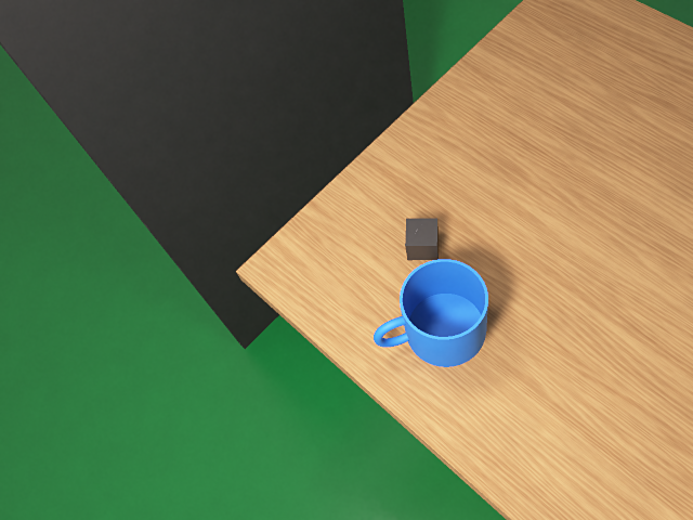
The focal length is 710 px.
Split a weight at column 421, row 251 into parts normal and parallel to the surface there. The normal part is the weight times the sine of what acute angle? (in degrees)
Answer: 0
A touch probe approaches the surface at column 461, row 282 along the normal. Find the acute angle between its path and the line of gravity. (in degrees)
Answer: 90
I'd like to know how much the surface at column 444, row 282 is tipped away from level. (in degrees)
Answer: 90
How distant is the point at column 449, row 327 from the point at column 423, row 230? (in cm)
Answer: 11.8
